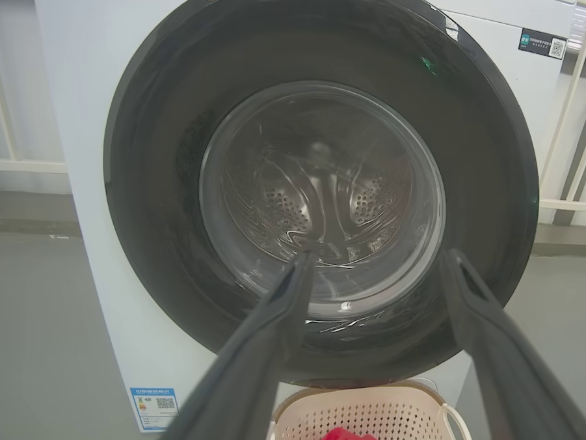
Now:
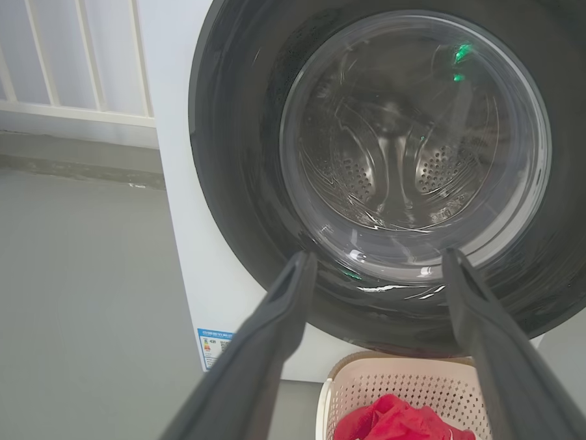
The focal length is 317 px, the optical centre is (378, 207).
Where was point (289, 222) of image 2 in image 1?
[218, 270]
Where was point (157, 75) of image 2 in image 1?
[70, 138]
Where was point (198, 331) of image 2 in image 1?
[131, 390]
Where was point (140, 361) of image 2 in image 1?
[67, 431]
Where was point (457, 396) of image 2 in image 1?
[404, 419]
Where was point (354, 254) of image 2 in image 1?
hidden
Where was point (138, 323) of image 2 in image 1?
[63, 390]
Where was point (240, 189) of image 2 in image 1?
[163, 243]
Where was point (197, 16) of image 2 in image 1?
[109, 82]
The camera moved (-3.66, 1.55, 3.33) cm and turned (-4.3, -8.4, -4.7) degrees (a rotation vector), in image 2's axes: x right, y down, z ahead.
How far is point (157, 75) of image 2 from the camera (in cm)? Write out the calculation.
In image 1: (70, 138)
Lens distortion: too large to triangulate
Depth by eye ≈ 32.3 cm
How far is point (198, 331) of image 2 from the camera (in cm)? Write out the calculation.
In image 1: (131, 390)
Lens distortion: too large to triangulate
Depth by eye ≈ 49.7 cm
